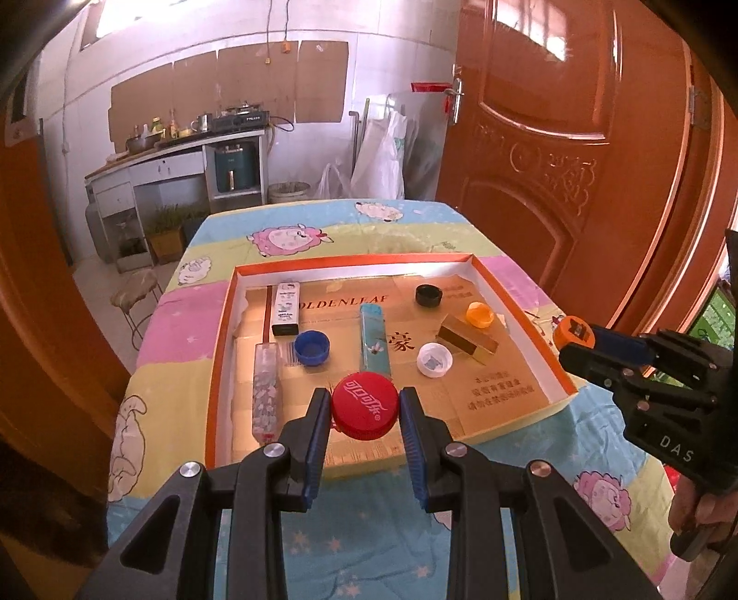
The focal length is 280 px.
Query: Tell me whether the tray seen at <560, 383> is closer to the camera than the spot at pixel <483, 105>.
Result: Yes
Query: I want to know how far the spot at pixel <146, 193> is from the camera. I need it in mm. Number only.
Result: 1248
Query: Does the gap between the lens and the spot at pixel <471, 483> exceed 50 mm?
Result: Yes
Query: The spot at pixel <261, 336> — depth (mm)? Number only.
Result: 255
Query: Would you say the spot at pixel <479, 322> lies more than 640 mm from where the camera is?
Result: No
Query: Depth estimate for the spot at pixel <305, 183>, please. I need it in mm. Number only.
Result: 1741
